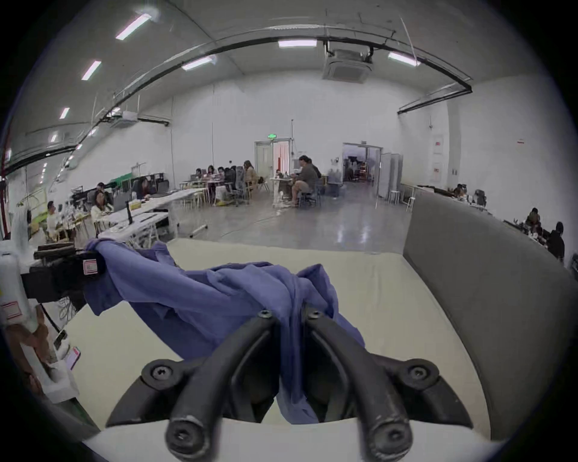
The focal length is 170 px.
- what's the real distance the surface at <239, 155> to the surface at <386, 105>
- 657 cm
- So how far is the surface at <435, 290> from the surface at <232, 85>?
- 853 cm
- Measured from the camera, is the surface at <239, 155> farther than the surface at <358, 210>? Reply YES or NO.
- YES
- distance the surface at <358, 210> and the surface at <335, 197>
- 168 cm
- How far is the surface at <335, 197> from where the picture was taken?
- 587 cm
- Please verify whether the lens is less than 1000 cm from the surface at <386, 105>. Reply YES or NO.
- YES
- The surface at <163, 113>: less than 200 cm from camera? Reply YES or NO.
- NO
- i need the depth for the surface at <435, 290>
- 67 cm
